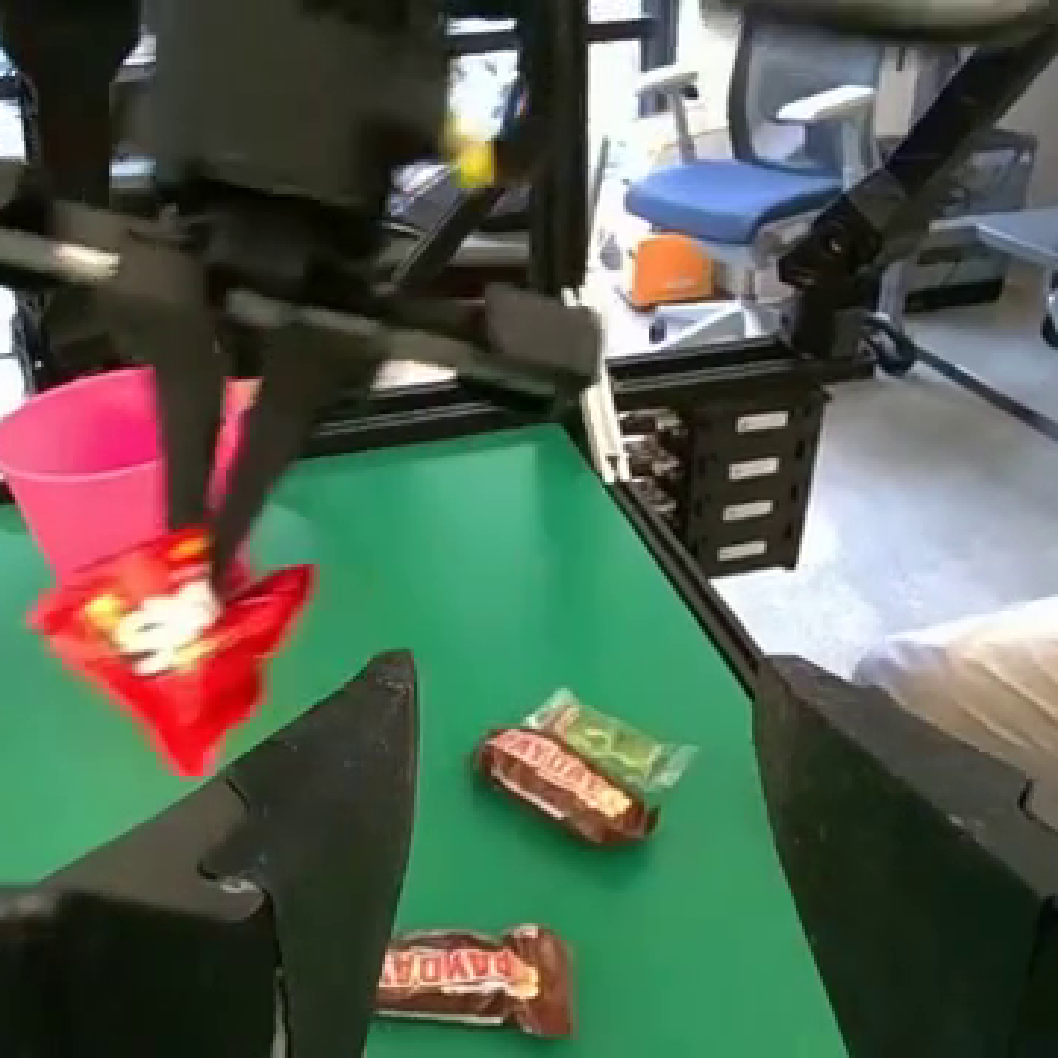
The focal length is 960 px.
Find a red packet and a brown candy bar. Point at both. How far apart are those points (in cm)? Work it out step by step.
Red packet: pixel (171, 645), depth ~ 22.8 cm
Brown candy bar: pixel (530, 762), depth ~ 42.8 cm
Difference in the image plane ~ 12.4 cm
Depth difference = 42.8 - 22.8 = 20.0 cm
Straight-line distance = sqrt(difference in the image plane**2 + depth difference**2) = sqrt(12.4**2 + 20.0**2) = 23.5 cm
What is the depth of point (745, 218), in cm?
249.5
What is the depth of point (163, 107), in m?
0.21
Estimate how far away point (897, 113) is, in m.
2.51
